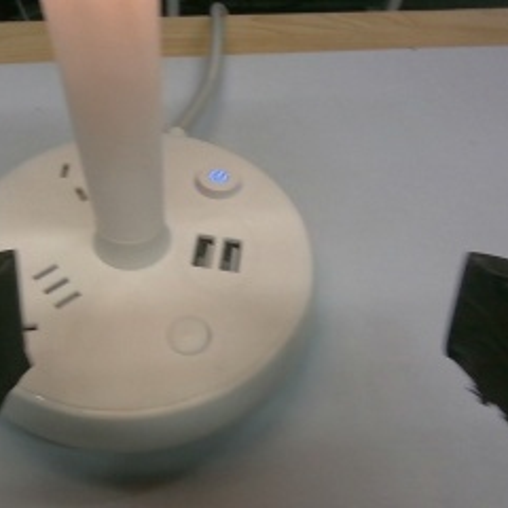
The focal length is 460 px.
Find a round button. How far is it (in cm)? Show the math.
Location: (187, 333)
Edge pixels: (168, 336), (210, 336)
Apparent size = 210 - 168 = 42 px
Physical size ~ 1.1 cm
Depth = focal length * physical size / apparent size = 460 * 1.1 / 42 = 12.0 cm
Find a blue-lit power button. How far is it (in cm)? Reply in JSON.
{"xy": [219, 185], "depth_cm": 15.7}
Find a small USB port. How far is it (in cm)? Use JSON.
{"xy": [231, 255], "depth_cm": 14.2}
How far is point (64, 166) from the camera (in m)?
0.166
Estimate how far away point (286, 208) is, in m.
0.155
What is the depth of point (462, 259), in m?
0.182
